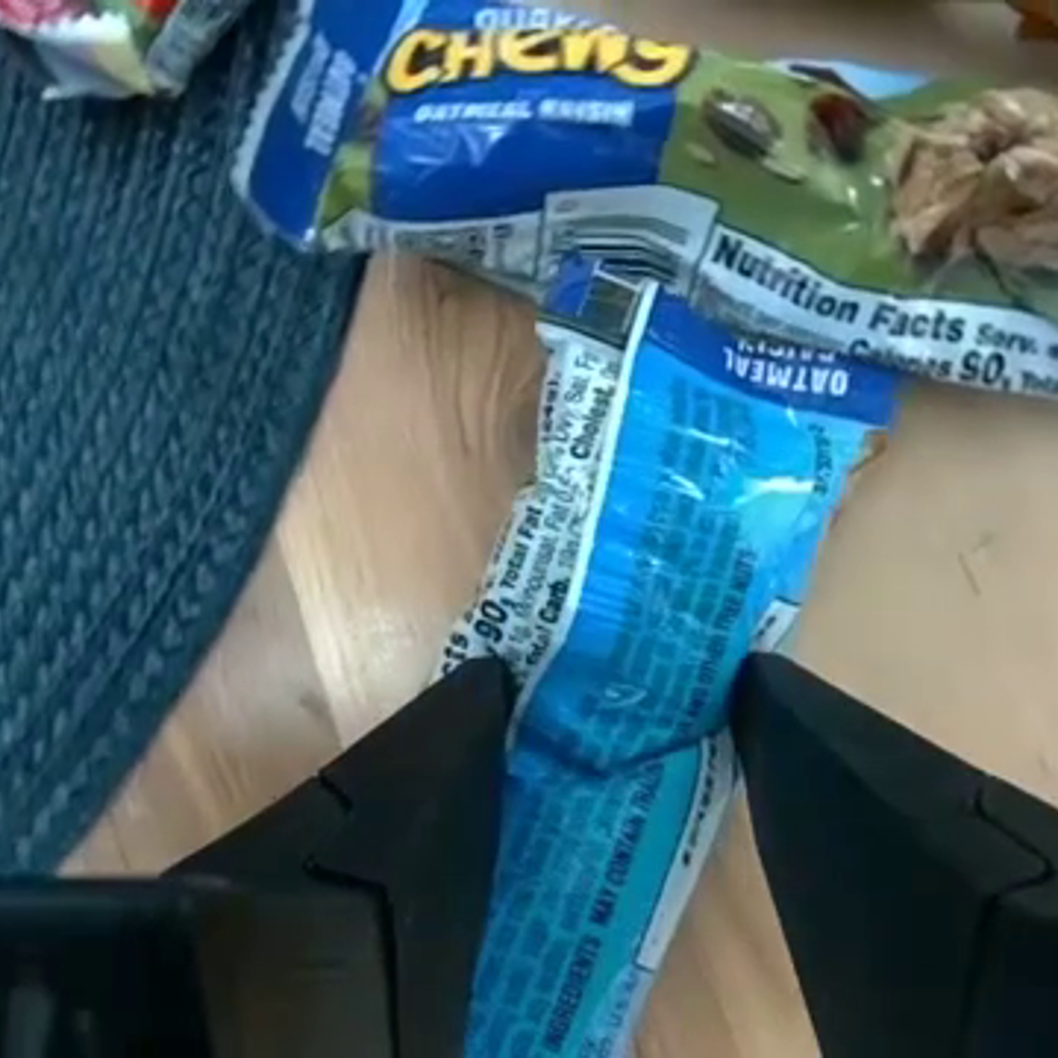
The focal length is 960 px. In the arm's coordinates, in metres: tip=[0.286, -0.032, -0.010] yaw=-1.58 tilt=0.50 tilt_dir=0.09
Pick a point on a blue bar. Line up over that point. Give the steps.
Blue bar: at (659, 559)
Going straight down, the gripper lands at: (629, 704)
Error right in the picture ~ 0.004 m
Error up in the picture ~ 0.015 m
Picture right, in the arm's axes = (cos(yaw), sin(yaw)) = (cos(-1.58), sin(-1.58)) = (-0.009, -1.000)
Picture up, in the arm's axes = (-sin(yaw), cos(yaw)) = (1.000, -0.009)
Move = error right * picture right + error up * picture up = 0.004 * (-0.009, -1.000) + 0.015 * (1.000, -0.009) = (0.015, -0.004) m
Goal = tip + move = (0.286, -0.032) + (0.015, -0.004) = (0.301, -0.036) m
Distance to move = sqrt(0.015**2 + (-0.004)**2) = 0.016 m
Already lined up (within 0.02 m)? 0.016 < 0.02, so yes
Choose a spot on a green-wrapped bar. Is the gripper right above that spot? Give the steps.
Green-wrapped bar: at (886, 177)
Going straight down, the gripper lands at: (629, 704)
Error right in the picture ~ 0.027 m
Error up in the picture ~ 0.053 m
Picture right, in the arm's axes = (cos(yaw), sin(yaw)) = (cos(-1.58), sin(-1.58)) = (-0.009, -1.000)
Picture up, in the arm's axes = (-sin(yaw), cos(yaw)) = (1.000, -0.009)
Move = error right * picture right + error up * picture up = 0.027 * (-0.009, -1.000) + 0.053 * (1.000, -0.009) = (0.053, -0.027) m
Goal = tip + move = (0.286, -0.032) + (0.053, -0.027) = (0.339, -0.059) m
Distance to move = sqrt(0.053**2 + (-0.027)**2) = 0.059 m
Lined up (within 0.02 m)? 0.059 >= 0.02, so no
